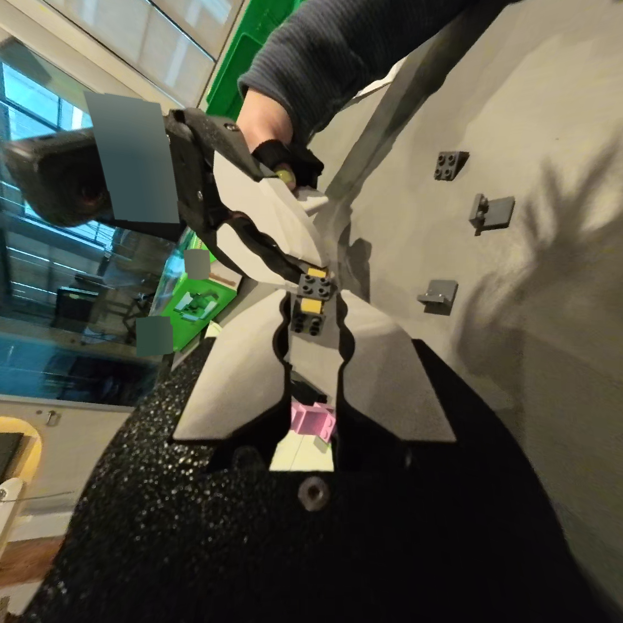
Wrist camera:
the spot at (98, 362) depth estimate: 338.3 cm
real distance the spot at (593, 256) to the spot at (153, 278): 418.4 cm
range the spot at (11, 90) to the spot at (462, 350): 528.3 cm
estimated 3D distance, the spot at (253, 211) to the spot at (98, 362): 428.8 cm
